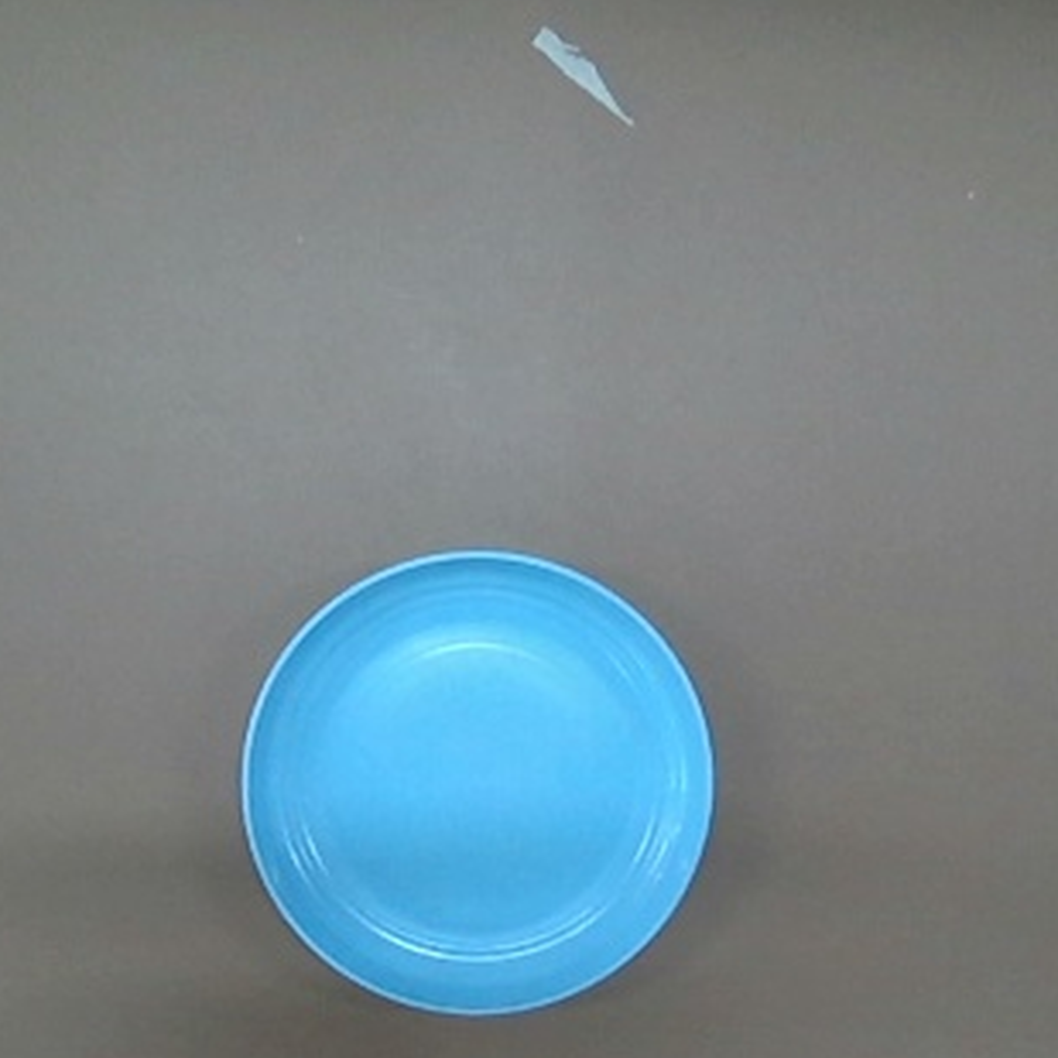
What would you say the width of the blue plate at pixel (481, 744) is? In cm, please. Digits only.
19.7
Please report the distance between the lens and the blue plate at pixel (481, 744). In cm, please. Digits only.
57.7
